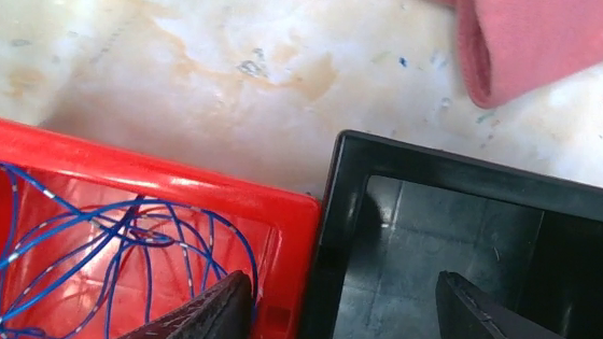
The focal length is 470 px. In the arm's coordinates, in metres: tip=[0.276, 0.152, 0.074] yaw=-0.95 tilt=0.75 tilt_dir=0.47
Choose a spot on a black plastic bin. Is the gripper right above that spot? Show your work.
Black plastic bin: at (505, 183)
Where the gripper would land: (329, 243)
Offset right in the picture ~ 0.040 m
Offset up in the picture ~ 0.033 m
Picture right, in the arm's axes = (cos(yaw), sin(yaw)) = (cos(-0.95), sin(-0.95)) = (0.582, -0.813)
Picture up, in the arm's axes = (-sin(yaw), cos(yaw)) = (0.813, 0.582)
Move = offset right * picture right + offset up * picture up = 0.040 * (0.582, -0.813) + 0.033 * (0.813, 0.582) = (0.050, -0.013) m
New position = tip + move = (0.276, 0.152) + (0.050, -0.013) = (0.326, 0.139) m
Distance to move = sqrt(0.050**2 + (-0.013)**2) = 0.052 m
Lined up (within 0.02 m)? 0.052 >= 0.02, so no
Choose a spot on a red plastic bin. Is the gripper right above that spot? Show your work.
Red plastic bin: at (116, 174)
Where the gripper would land: (329, 243)
Offset right in the picture ~ -0.059 m
Offset up in the picture ~ 0.034 m
Picture right, in the arm's axes = (cos(yaw), sin(yaw)) = (cos(-0.95), sin(-0.95)) = (0.582, -0.813)
Picture up, in the arm's axes = (-sin(yaw), cos(yaw)) = (0.813, 0.582)
Move = offset right * picture right + offset up * picture up = -0.059 * (0.582, -0.813) + 0.034 * (0.813, 0.582) = (-0.007, 0.068) m
New position = tip + move = (0.276, 0.152) + (-0.007, 0.068) = (0.269, 0.220) m
Distance to move = sqrt((-0.007)**2 + 0.068**2) = 0.068 m
Lined up (within 0.02 m)? 0.068 >= 0.02, so no
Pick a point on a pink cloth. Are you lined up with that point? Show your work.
Pink cloth: at (590, 18)
Where the gripper would land: (329, 243)
Offset right in the picture ~ 0.093 m
Offset up in the picture ~ 0.091 m
Picture right, in the arm's axes = (cos(yaw), sin(yaw)) = (cos(-0.95), sin(-0.95)) = (0.582, -0.813)
Picture up, in the arm's axes = (-sin(yaw), cos(yaw)) = (0.813, 0.582)
Move = offset right * picture right + offset up * picture up = 0.093 * (0.582, -0.813) + 0.091 * (0.813, 0.582) = (0.128, -0.023) m
New position = tip + move = (0.276, 0.152) + (0.128, -0.023) = (0.404, 0.129) m
Distance to move = sqrt(0.128**2 + (-0.023)**2) = 0.130 m
Lined up (within 0.02 m)? 0.130 >= 0.02, so no
